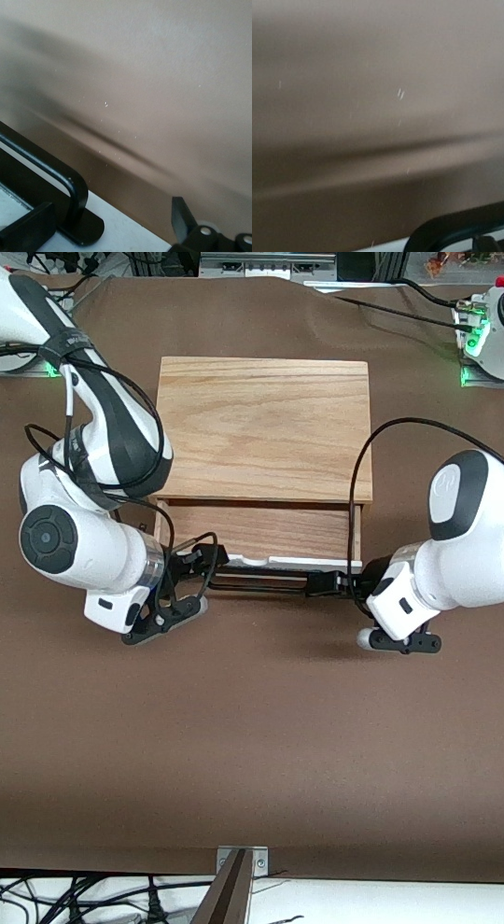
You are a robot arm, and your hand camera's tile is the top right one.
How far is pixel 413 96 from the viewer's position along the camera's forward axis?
0.339 meters

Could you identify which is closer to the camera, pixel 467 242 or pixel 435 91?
pixel 467 242

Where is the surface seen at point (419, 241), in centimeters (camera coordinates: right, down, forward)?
(2.2, 6.1, 22.4)

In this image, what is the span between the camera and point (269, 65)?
0.268 metres

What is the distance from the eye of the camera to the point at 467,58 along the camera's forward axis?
13.88 inches

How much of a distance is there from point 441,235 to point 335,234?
0.492ft

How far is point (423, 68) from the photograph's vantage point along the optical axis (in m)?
0.333

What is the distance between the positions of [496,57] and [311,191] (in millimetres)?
201

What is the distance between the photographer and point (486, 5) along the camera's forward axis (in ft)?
1.123

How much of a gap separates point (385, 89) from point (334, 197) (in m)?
0.097

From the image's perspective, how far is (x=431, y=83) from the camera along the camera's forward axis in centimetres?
34.4

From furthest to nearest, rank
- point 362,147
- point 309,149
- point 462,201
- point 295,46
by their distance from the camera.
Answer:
point 462,201 > point 362,147 > point 309,149 > point 295,46

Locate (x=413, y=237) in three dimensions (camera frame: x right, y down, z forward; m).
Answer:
(0.019, 0.060, 0.228)

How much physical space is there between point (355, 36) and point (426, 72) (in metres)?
0.074

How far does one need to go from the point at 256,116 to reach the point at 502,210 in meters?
0.168

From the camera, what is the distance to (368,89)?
313 mm

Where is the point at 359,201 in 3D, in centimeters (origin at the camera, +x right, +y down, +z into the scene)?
(-1.6, 6.3, 35.1)

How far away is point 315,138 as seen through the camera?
1.008ft

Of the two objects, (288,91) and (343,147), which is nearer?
(288,91)

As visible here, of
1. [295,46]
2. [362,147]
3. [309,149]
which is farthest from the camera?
[362,147]

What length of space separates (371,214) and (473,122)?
127 millimetres

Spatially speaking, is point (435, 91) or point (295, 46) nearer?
point (295, 46)

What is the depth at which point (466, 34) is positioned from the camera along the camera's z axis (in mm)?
342
